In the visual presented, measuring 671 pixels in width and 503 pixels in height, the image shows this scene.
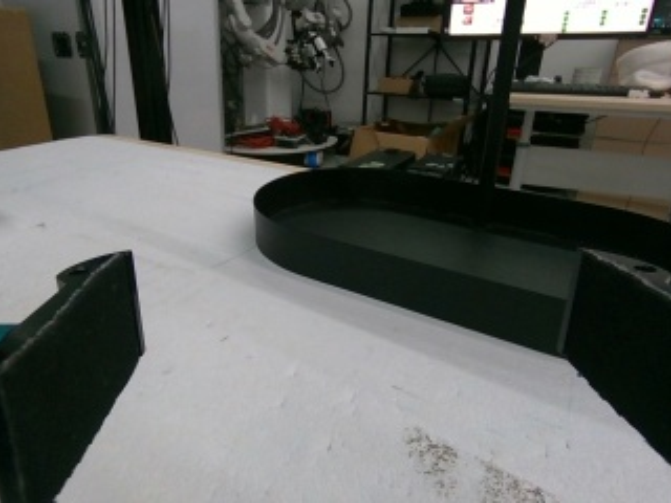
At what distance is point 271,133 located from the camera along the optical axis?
3030mm

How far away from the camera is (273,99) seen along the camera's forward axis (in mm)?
3126

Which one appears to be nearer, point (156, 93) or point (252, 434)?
point (252, 434)

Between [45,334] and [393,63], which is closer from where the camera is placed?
[45,334]

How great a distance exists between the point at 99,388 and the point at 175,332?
155mm

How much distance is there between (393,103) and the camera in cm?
331.0

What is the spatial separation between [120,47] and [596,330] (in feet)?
5.747

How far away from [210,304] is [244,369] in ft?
0.192

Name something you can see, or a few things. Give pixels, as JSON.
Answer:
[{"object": "black tray", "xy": [443, 256]}]

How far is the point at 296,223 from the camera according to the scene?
36.0cm

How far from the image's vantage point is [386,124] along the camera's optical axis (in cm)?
290.5

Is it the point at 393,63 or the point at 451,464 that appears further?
the point at 393,63

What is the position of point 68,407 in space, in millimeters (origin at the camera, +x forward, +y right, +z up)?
(65, -40, -23)

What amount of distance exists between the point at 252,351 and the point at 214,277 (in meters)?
0.078

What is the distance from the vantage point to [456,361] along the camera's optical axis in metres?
0.214

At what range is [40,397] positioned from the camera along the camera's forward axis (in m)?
0.058

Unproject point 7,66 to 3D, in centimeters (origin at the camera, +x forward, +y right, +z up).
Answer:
(162.9, -124.6, 70.6)

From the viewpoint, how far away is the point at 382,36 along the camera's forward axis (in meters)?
3.250
